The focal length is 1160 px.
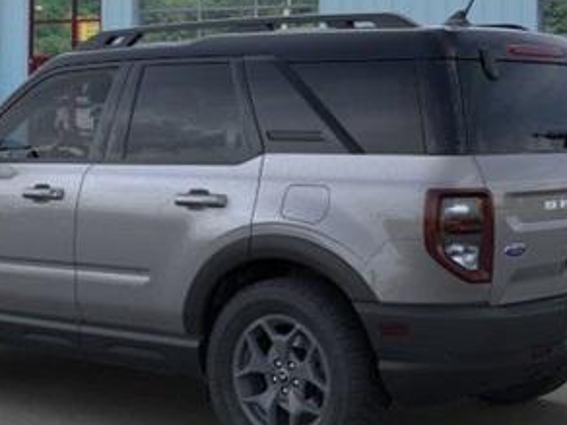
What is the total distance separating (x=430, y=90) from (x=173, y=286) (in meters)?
1.40

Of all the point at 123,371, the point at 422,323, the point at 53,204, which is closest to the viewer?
the point at 422,323

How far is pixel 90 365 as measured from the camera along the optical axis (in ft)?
21.7

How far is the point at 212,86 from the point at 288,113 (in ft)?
1.49

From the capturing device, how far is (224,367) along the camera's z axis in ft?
16.0

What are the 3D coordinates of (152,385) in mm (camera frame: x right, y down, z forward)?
(-696, 912, 6219)

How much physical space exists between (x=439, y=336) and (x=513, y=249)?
1.45 ft

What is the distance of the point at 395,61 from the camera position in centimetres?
459

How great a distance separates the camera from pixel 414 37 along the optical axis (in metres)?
4.58

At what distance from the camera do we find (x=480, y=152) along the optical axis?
175 inches

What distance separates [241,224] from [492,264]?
1039 mm

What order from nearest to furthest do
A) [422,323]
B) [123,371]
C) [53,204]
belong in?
[422,323]
[53,204]
[123,371]

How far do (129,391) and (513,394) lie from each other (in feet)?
6.39

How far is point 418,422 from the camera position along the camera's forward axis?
555cm

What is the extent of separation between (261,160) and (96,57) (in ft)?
4.08

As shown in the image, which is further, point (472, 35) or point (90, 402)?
point (90, 402)

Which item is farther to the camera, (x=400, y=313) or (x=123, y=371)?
(x=123, y=371)

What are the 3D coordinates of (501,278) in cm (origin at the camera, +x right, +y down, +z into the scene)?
(82, 25, 441)

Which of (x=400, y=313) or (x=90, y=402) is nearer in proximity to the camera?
(x=400, y=313)

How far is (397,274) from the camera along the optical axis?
4382 millimetres

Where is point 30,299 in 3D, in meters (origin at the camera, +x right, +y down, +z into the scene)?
(-1.20, 0.41, 5.52)

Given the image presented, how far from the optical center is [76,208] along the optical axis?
531cm

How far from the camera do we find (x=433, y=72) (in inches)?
177
